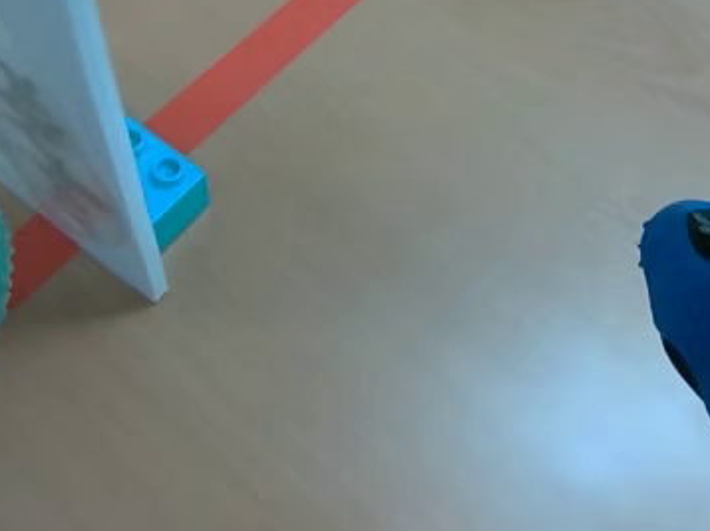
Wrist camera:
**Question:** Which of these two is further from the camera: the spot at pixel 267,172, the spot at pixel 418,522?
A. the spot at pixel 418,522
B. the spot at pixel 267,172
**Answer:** B

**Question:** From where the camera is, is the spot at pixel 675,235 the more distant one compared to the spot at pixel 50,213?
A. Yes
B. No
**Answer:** B

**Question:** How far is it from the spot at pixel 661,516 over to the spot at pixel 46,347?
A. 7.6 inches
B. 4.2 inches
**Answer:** A

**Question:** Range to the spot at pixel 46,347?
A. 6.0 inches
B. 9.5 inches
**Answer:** B

